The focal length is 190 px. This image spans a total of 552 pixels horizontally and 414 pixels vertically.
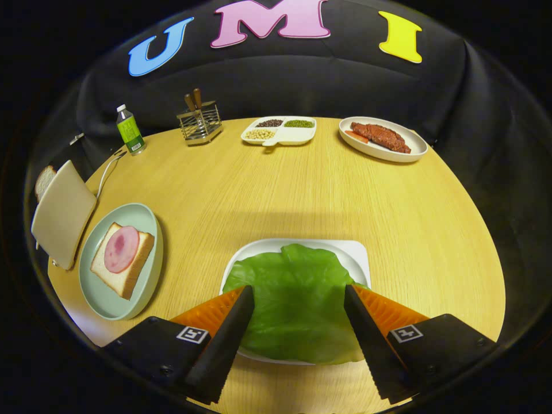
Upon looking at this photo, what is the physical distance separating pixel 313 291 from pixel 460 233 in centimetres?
23.7

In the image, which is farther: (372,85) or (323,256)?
(372,85)

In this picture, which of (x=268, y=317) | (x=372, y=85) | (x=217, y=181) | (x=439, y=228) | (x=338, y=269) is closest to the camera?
(x=268, y=317)

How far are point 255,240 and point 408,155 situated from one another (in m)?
0.305

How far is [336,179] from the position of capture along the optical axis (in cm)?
27.9

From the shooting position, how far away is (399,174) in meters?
0.275

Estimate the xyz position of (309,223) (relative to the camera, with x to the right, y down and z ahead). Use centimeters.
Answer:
(4.0, 2.3, 22.4)

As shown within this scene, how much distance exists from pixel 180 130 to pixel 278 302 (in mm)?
712

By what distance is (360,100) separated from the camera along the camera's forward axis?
1.549 ft

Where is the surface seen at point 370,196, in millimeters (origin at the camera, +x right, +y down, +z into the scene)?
(133, -18, 244)

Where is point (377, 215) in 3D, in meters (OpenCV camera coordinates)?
(0.131, 0.012, 0.219)

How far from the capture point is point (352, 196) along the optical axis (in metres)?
0.249

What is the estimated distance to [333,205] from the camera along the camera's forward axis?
241 millimetres

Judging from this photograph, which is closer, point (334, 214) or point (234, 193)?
point (334, 214)

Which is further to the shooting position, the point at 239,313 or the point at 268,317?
the point at 268,317

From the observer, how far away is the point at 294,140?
0.353m

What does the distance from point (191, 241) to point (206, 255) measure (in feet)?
0.111

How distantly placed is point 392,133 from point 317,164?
0.687 feet

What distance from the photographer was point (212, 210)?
0.855ft

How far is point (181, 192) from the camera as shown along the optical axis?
0.300m

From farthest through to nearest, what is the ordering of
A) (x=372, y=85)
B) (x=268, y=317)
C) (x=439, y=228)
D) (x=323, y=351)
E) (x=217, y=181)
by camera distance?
(x=372, y=85)
(x=217, y=181)
(x=439, y=228)
(x=268, y=317)
(x=323, y=351)

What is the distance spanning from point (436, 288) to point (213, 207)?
0.313 m

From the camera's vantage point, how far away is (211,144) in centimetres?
43.2
